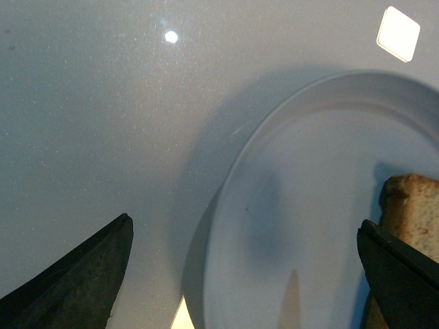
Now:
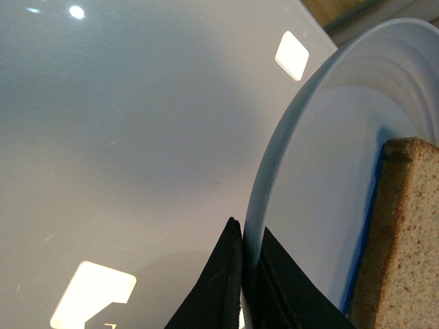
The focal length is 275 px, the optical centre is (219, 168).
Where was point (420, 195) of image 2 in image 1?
moved
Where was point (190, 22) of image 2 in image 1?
out of view
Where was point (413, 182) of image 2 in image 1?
moved
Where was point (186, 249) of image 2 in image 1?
out of view
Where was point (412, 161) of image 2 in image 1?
moved
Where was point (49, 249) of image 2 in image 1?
out of view
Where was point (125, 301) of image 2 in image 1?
out of view
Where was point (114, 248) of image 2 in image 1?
out of view
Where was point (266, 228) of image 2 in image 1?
on the gripper
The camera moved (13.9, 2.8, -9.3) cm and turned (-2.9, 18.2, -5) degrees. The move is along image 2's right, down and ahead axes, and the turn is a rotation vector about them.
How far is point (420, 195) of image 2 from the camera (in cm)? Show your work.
In image 1: it moved, so can't triangulate
Estimated depth: about 14.6 cm
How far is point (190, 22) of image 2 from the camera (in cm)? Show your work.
In image 1: out of view, so can't triangulate
Estimated depth: about 35.6 cm
